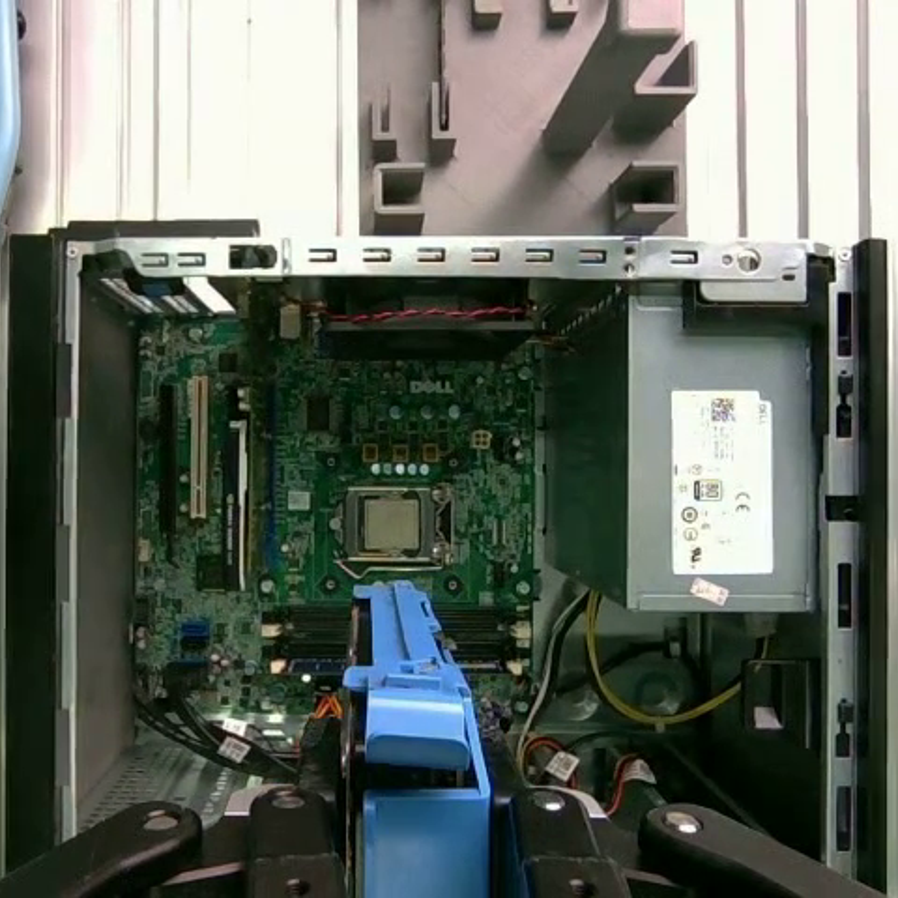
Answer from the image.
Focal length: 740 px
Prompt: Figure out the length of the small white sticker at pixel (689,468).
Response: 3.1 inches.

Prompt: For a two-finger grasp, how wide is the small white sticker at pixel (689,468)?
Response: 1.6 inches.

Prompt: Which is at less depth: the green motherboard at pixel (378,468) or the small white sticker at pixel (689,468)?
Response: The small white sticker.

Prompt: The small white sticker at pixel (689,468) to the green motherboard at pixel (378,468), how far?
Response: 7.3 inches.

